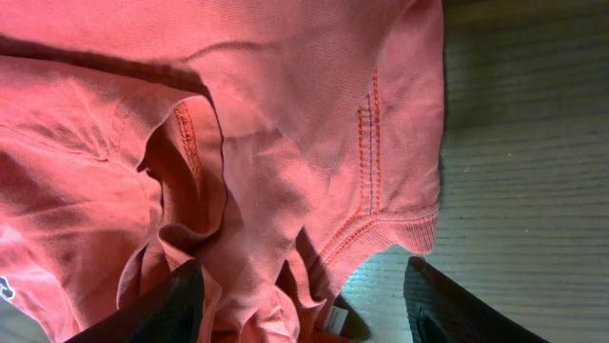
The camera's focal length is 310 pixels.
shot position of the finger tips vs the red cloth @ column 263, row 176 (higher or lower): lower
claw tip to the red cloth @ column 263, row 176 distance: 5 cm
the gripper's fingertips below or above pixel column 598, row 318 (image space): above
